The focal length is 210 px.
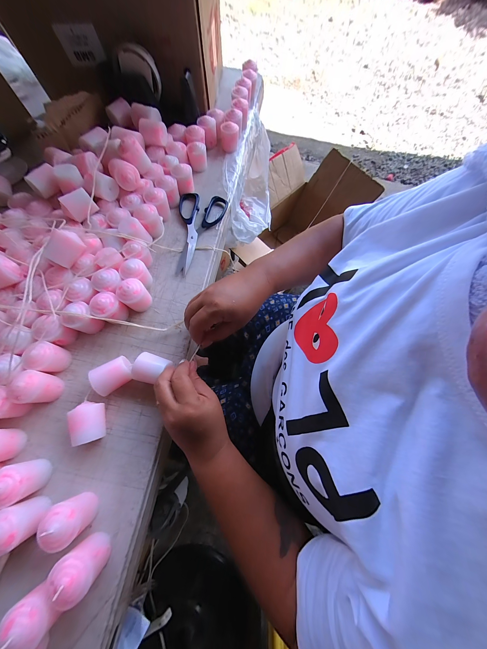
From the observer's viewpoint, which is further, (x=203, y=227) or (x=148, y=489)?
(x=203, y=227)

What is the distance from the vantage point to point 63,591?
190 mm

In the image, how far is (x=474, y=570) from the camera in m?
0.110

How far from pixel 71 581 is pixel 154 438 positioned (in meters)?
0.126

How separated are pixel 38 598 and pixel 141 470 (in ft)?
0.383

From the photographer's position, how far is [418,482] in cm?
12.8

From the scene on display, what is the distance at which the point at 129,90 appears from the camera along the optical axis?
0.398m

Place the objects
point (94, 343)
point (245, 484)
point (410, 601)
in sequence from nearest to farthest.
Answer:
point (410, 601) < point (245, 484) < point (94, 343)

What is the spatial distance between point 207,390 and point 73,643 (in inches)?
10.66

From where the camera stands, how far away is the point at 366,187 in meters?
0.785

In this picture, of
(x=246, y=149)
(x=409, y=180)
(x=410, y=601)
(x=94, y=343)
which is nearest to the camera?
(x=410, y=601)

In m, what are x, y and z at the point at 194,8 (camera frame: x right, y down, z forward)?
(-0.080, -0.522, 0.355)

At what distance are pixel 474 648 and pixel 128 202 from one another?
538 millimetres

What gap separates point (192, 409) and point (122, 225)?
0.297 metres

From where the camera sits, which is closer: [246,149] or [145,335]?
[145,335]

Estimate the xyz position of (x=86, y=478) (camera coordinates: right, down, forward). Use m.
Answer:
(-0.191, 0.187, 0.260)

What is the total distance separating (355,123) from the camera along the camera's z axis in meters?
1.793

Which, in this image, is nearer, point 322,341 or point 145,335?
point 322,341

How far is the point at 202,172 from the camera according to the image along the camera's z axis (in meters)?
0.452

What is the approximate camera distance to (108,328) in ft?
1.072

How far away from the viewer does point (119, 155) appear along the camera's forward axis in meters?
0.354

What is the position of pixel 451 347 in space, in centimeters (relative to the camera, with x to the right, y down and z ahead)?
(12.6, 1.4, 13.0)

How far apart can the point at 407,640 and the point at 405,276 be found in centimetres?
20.9
